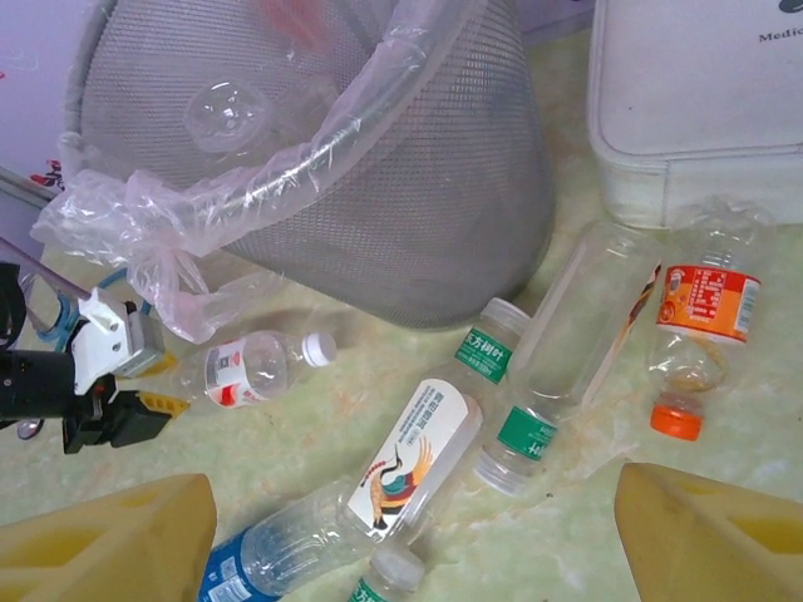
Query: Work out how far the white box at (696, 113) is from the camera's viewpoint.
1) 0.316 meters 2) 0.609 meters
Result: 1)
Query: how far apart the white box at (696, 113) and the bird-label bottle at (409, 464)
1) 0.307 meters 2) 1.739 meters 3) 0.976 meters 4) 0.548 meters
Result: 1)
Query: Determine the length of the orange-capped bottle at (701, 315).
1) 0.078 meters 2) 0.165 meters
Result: 2)
